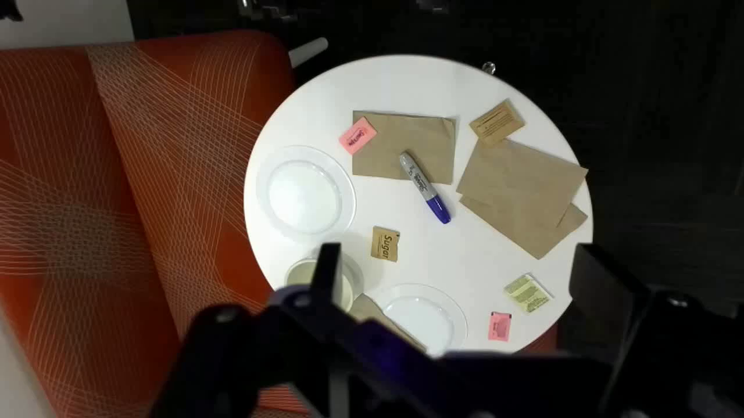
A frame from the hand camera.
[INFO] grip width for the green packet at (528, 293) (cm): 6.8
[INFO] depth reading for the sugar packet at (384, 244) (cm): 75.7
